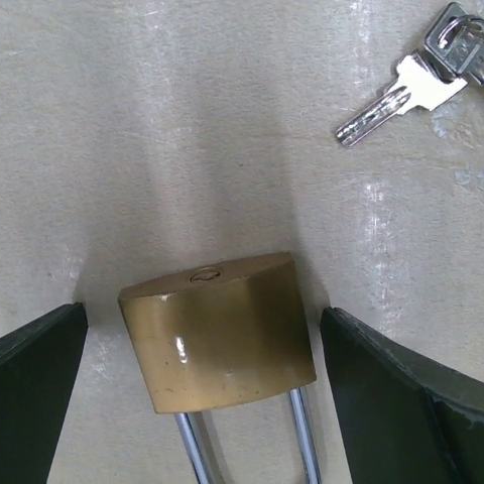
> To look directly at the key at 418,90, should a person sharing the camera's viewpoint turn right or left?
right
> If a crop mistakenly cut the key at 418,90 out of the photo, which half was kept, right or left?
left
